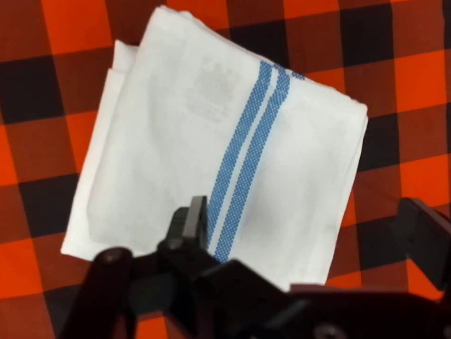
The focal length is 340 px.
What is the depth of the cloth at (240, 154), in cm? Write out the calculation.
Actual span: about 16.4 cm
Endpoints: (112, 119), (351, 186)
Apparent span = sqrt((351 - 112)^2 + (186 - 119)^2) = 248 px
Depth = focal length * actual span / apparent span = 340 * 16.4 / 248 = 22.5 cm
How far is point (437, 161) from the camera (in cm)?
28.0
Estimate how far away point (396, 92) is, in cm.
26.7
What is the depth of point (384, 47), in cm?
26.1
